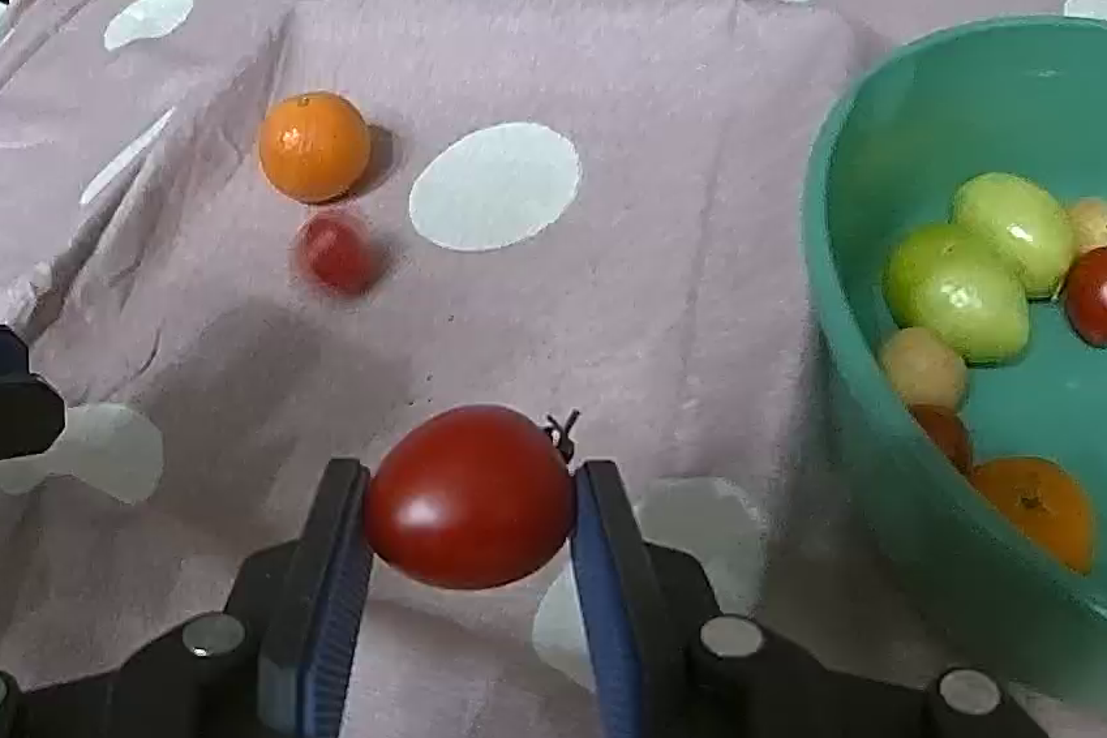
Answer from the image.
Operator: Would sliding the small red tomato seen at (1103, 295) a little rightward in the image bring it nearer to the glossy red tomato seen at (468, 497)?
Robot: No
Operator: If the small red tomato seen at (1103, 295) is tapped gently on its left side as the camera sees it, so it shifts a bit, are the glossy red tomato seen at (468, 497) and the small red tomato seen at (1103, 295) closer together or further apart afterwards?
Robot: Further apart
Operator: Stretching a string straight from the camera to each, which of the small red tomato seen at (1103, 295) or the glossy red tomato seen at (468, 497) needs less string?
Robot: The glossy red tomato
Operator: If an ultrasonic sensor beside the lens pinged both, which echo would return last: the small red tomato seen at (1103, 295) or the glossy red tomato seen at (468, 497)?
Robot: The small red tomato
